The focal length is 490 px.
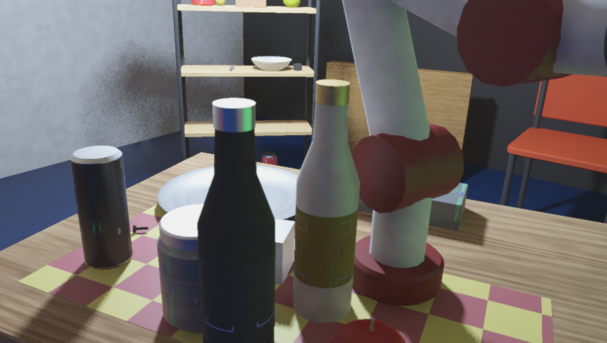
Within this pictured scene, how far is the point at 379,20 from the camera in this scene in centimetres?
47.5

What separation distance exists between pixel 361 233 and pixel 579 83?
6.215ft

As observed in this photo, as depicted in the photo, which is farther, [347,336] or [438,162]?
[438,162]

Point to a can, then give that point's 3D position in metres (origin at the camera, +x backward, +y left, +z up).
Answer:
(102, 206), at (-0.529, 0.217, -0.037)

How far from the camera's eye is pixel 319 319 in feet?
1.58

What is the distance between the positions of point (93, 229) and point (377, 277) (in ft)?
1.02

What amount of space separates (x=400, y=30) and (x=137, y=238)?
41.0cm

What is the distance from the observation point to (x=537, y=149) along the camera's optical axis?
6.432 feet

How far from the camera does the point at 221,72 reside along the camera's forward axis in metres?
1.88

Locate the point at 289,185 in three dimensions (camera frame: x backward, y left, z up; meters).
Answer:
(-0.785, 0.022, -0.022)

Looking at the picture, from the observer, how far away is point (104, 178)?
1.710 ft

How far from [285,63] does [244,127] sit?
163.6 cm

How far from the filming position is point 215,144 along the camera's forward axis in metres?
0.35

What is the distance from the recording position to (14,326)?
46.4 centimetres

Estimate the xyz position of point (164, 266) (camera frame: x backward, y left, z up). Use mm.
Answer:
(-444, 126, -86)

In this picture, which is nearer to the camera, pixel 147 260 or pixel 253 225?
pixel 253 225

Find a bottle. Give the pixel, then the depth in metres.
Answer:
(236,236), 0.350 metres

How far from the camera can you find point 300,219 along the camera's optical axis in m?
0.46
